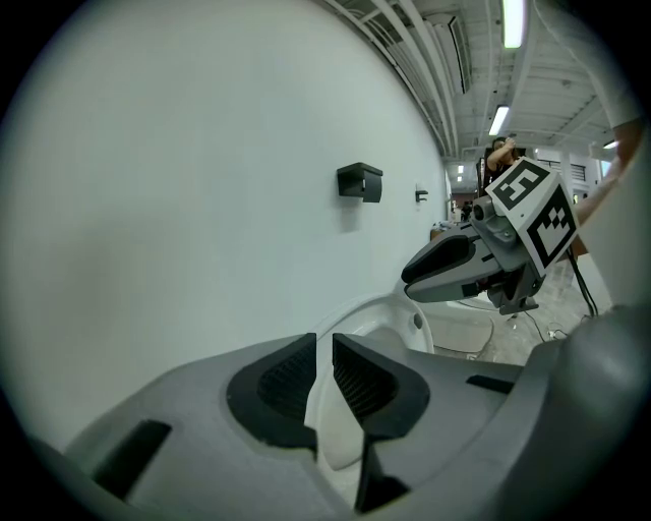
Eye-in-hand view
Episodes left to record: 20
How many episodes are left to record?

There are 20 episodes left to record.

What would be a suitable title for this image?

Two Grippers Beside a White Wall

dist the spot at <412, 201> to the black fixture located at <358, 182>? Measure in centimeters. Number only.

98.3

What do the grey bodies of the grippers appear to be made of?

They appear to be made of plastic.

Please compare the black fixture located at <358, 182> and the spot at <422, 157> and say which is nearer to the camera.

black fixture located at <358, 182>

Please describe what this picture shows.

A wide-angle view from a gripper shows its dark jaws in the foreground, a second grey gripper bearing a cube with black-and-white markers, and a white basin-like object beside a plain wall with black fixtures, with people in the background.

